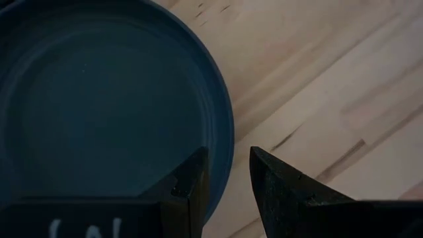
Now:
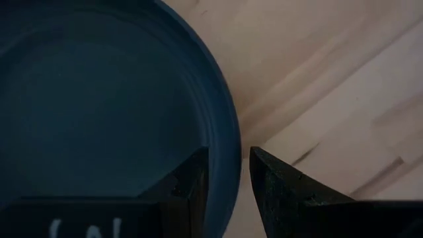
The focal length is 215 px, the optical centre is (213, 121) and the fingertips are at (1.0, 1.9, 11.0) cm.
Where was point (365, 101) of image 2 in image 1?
[333, 95]
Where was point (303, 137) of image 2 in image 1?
[282, 126]
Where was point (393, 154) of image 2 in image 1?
[357, 137]
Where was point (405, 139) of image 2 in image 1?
[366, 125]
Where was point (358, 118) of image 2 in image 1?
[328, 109]
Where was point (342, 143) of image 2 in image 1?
[314, 130]
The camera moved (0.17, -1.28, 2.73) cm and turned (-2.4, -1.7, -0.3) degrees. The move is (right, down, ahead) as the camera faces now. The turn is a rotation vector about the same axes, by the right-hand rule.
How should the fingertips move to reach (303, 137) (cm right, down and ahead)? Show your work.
Match in image 1: (282, 126)
Lens distortion: small
Without the rotation = (282, 126) rotated by (2.4, 1.7, 0.3) degrees = (289, 117)
Parallax in y = 117 - 137 = -20 px
Pixels from centre = 117 - 121 = -4 px
Depth = (focal length × move down - pixels from centre × move ahead) / parallax = (215 × (-1.28) - (-4) × 2.73) / (-20) = (-275.2 - (-10.92)) / (-20) = -264.28 / (-20) = 13.2 cm
Right of the camera = (x - centre x) × depth / focal length = (303 - 213) × 13.2 / 215 = 5.5 cm
Down from the camera = (y - centre y) × depth / focal length = (137 - 121) × 13.2 / 215 = 1.0 cm
Offset = (right, down, depth) - fingertips = (5.5, 1.0, 13.2) - (1.0, 1.9, 11.0) = (4.5, -0.9, 2.2) cm
Is that point where the fingertips would close? no
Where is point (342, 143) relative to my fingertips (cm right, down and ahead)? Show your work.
Match in image 1: (314, 130)
Lens distortion: small
Without the rotation = (314, 130) rotated by (2.4, 1.7, 0.3) degrees = (322, 122)
Parallax in y = 122 - 143 = -21 px
Pixels from centre = 122 - 121 = 1 px
Depth = (focal length × move down - pixels from centre × move ahead) / parallax = (215 × (-1.28) - 1 × 2.73) / (-21) = (-275.2 - 2.73) / (-21) = -277.93 / (-21) = 13.2 cm
Right of the camera = (x - centre x) × depth / focal length = (342 - 213) × 13.2 / 215 = 7.9 cm
Down from the camera = (y - centre y) × depth / focal length = (143 - 121) × 13.2 / 215 = 1.4 cm
Offset = (right, down, depth) - fingertips = (7.9, 1.4, 13.2) - (1.0, 1.9, 11.0) = (6.9, -0.5, 2.2) cm
Is that point where the fingertips would close? no
